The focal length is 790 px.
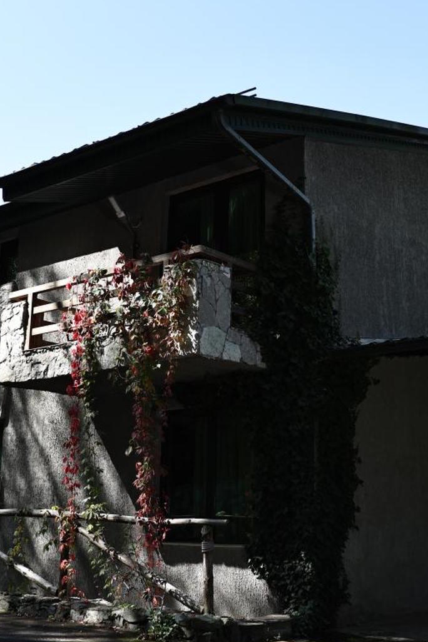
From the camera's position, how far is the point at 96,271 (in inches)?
406

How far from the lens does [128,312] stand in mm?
9852

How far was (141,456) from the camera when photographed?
1056 centimetres

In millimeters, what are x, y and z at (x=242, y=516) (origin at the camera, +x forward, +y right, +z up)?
(9635, 351, -2363)

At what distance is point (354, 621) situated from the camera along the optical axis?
32.1 ft

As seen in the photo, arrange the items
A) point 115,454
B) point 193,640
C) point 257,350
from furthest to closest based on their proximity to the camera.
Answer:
point 115,454
point 257,350
point 193,640

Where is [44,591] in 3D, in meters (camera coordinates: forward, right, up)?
(11.17, -2.33, -3.73)

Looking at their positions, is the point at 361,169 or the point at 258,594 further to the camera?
the point at 361,169

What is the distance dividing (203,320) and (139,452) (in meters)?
2.23

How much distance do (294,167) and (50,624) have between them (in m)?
6.51

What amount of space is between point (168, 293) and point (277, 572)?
3.51m

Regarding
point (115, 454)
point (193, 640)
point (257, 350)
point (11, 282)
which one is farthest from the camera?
point (11, 282)

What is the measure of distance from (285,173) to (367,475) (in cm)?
417

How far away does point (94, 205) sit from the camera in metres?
13.1

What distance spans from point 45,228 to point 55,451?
3945 mm

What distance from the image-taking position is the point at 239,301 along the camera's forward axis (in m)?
10.1

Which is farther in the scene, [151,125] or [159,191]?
[159,191]

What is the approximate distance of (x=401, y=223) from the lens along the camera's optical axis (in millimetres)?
12097

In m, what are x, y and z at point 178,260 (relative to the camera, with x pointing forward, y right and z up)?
(9.41, -0.41, 0.72)

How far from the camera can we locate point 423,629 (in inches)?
369

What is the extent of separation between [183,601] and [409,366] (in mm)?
4947

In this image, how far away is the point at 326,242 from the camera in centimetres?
1051
